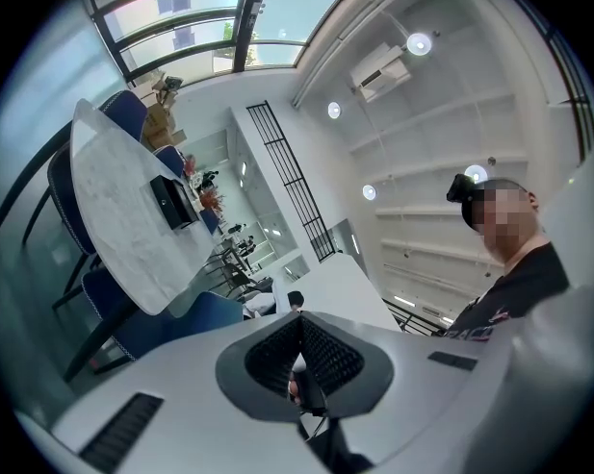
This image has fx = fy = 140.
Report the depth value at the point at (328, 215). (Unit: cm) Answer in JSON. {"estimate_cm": 505.2}
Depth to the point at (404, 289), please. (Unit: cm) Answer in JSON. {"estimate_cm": 574.3}
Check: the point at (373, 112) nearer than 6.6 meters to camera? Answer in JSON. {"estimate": true}
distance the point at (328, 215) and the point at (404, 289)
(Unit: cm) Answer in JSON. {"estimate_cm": 514.0}
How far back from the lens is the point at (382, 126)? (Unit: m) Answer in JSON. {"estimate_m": 3.520}
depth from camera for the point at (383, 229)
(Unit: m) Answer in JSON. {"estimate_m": 5.662}
